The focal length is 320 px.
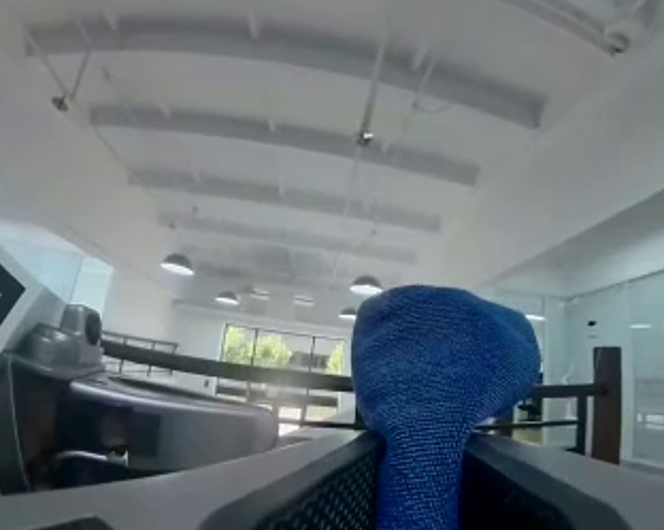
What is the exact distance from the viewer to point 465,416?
0.091 m

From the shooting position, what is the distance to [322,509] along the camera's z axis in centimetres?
7.2

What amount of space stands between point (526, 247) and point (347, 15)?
8.461ft

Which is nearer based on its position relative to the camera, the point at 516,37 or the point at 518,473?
the point at 518,473

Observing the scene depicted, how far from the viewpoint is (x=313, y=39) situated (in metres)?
2.581

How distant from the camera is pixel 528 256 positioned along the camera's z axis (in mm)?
2576

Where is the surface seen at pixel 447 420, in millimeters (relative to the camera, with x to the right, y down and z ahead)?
(35, 49, 90)

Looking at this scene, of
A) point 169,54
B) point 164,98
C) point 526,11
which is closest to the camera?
point 526,11

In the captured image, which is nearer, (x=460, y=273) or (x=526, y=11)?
(x=526, y=11)

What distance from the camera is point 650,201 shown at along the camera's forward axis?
4.380ft

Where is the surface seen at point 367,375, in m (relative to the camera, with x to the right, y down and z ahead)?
(0.011, 0.039, 0.109)

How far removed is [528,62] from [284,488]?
3.152 metres

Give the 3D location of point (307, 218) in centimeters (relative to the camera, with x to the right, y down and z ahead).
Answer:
(-42.0, -78.4, 550.3)

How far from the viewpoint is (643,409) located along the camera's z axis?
238.1 cm

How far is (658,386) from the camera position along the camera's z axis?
2.258 m

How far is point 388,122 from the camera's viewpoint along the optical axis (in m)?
3.425

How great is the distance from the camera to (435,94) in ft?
8.594

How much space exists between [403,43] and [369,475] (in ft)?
10.018

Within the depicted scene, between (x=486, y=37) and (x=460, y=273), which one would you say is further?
(x=460, y=273)

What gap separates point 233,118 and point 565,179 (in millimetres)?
3705

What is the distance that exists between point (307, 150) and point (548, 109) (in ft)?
8.994

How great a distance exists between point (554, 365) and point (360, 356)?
511.6 cm

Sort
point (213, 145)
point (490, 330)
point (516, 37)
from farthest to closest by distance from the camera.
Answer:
point (213, 145), point (516, 37), point (490, 330)
